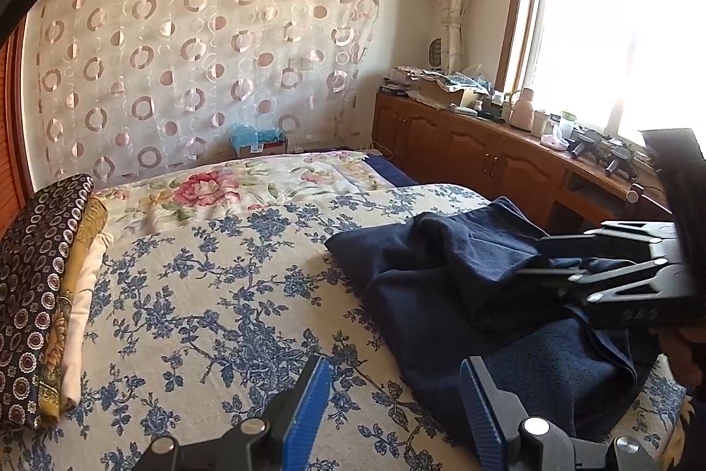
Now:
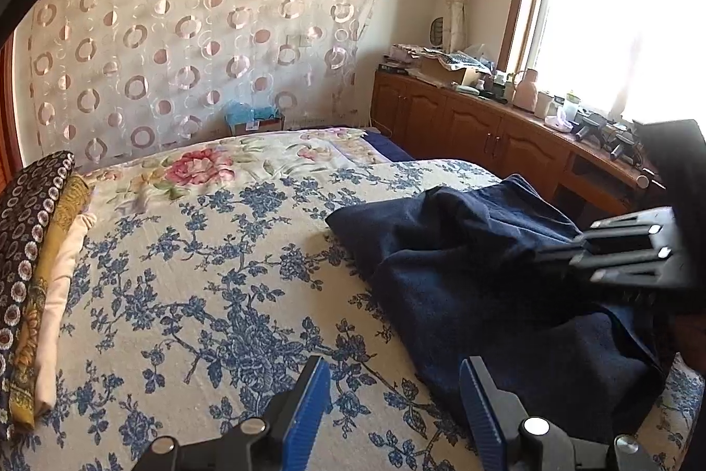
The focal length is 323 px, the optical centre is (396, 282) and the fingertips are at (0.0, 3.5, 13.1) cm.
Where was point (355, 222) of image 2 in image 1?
[350, 246]
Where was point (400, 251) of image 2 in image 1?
[388, 271]
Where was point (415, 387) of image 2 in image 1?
[400, 388]
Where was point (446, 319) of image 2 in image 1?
[429, 330]
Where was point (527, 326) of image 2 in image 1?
[505, 334]
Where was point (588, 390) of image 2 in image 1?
[553, 391]
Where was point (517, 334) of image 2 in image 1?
[492, 343]
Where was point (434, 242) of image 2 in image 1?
[420, 263]
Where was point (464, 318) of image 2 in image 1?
[445, 329]
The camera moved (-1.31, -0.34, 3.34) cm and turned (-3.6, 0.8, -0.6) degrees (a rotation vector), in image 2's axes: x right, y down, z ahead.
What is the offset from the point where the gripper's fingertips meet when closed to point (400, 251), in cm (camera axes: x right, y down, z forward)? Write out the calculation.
Same point in image 1: (388, 271)
Lens distortion: small
Without the rotation = (388, 271) rotated by (3.6, -0.8, 0.6) degrees = (384, 250)
Shift in x = 384 − 400 = -16 px
Pixels from centre = 384 − 396 = -12 px
Depth = (focal length × move right − pixels from centre × move ahead) ÷ shift = (323 × (-1.31) − (-12) × 3.34) ÷ (-16) = (-423.13 − (-40.08)) ÷ (-16) = -383.05 ÷ (-16) = 23.9 cm
Right of the camera = (x − centre x) × depth ÷ focal length = (400 − 396) × 23.9 ÷ 323 = 0.3 cm
Down from the camera = (y − centre y) × depth ÷ focal length = (251 − 282) × 23.9 ÷ 323 = -2.3 cm
Offset = (right, down, depth) − fingertips = (0.3, -2.3, 23.9) − (0.0, 3.5, 13.1) = (0.3, -5.8, 10.8) cm
Between the fingers? no
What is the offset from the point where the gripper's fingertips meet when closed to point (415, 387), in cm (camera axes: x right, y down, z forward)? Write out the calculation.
Same point in image 1: (400, 388)
Lens distortion: small
Without the rotation = (400, 388) rotated by (3.6, -0.8, 0.6) degrees = (394, 366)
Shift in x = 394 − 415 = -21 px
Pixels from centre = 394 − 396 = -2 px
Depth = (focal length × move right − pixels from centre × move ahead) ÷ shift = (323 × (-1.31) − (-2) × 3.34) ÷ (-21) = (-423.13 − (-6.68)) ÷ (-21) = -416.45 ÷ (-21) = 19.8 cm
Right of the camera ≈ 1.2 cm
Down from the camera ≈ 6.7 cm
Offset = (right, down, depth) − fingertips = (1.2, 6.7, 19.8) − (0.0, 3.5, 13.1) = (1.2, 3.2, 6.7) cm
Between the fingers? no
